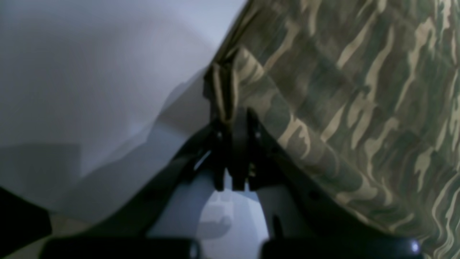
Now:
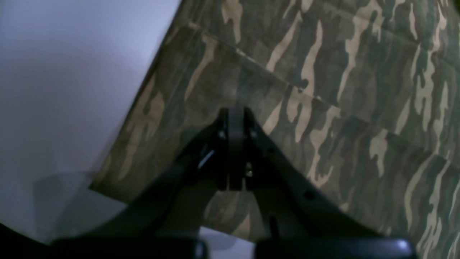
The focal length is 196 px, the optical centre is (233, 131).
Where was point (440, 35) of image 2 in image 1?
out of view
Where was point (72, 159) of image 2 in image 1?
[81, 96]
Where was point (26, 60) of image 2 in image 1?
out of view
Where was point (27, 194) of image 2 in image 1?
[20, 127]
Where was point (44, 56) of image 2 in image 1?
out of view
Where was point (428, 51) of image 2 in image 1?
out of view
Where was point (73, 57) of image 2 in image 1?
out of view
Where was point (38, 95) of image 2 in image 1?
[49, 13]
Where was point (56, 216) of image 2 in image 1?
[53, 158]
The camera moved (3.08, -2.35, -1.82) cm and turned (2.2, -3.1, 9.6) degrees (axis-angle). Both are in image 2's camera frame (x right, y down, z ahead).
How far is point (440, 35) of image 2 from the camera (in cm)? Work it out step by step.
In image 1: out of view, so can't triangulate
Depth by eye ≈ 21.5 cm
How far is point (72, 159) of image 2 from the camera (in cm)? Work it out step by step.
In image 1: (81, 96)
Lens distortion: small
Corrected for the turn = (81, 96) rotated by (-2.2, 3.1, -9.6) degrees = (95, 129)
Parallax in y = 129 - 159 = -30 px
Pixels from centre = 129 - 131 = -2 px
Depth = (focal length × move down - pixels from centre × move ahead) / parallax = (196 × (-2.35) - (-2) × (-1.82)) / (-30) = (-460.6 - 3.64) / (-30) = -464.24 / (-30) = 15.5 cm
